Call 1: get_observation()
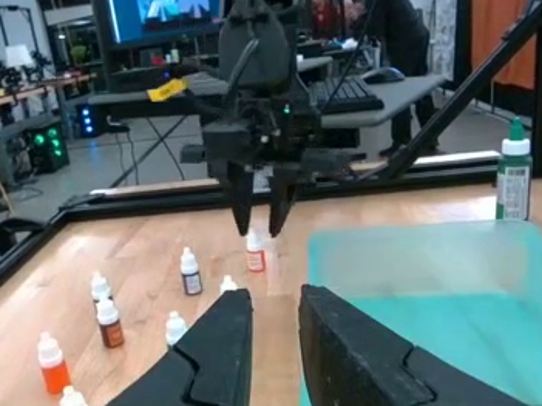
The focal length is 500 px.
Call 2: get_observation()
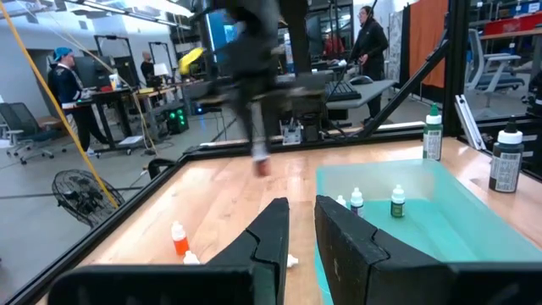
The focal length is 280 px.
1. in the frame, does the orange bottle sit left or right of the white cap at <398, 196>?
left
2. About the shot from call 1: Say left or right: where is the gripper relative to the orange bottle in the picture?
right
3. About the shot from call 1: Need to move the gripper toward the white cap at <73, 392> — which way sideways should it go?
left
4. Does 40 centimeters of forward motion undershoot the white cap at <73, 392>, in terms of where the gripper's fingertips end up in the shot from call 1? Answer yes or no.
no
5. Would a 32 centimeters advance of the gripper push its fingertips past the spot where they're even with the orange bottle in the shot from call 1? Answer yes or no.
yes
